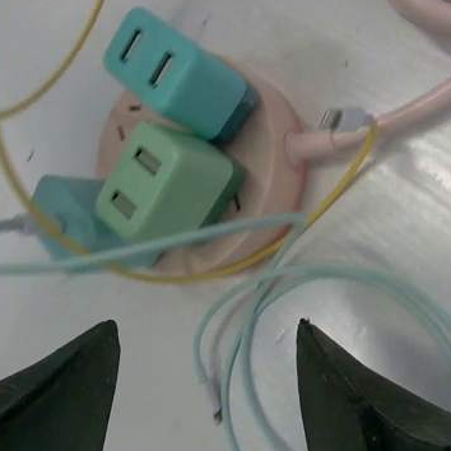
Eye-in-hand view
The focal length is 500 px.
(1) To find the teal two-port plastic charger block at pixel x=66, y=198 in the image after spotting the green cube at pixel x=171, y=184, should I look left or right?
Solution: left
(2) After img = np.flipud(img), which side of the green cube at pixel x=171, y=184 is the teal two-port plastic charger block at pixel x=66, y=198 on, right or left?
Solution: left
